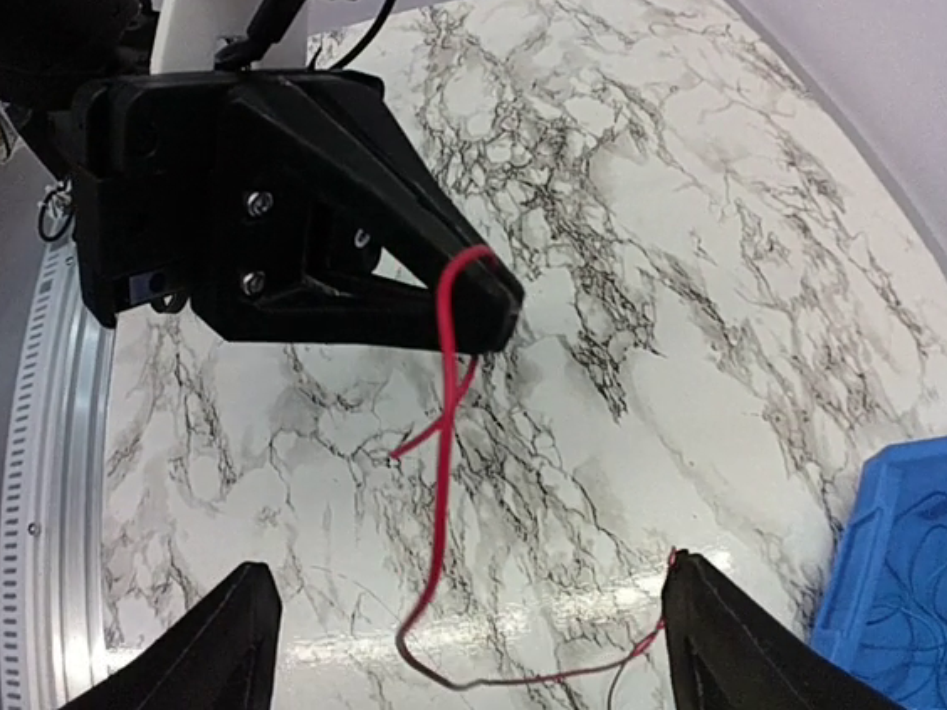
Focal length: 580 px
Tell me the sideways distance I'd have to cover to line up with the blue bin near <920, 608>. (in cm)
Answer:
29cm right.
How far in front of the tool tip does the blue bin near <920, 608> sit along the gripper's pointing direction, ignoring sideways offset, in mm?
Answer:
~79mm.
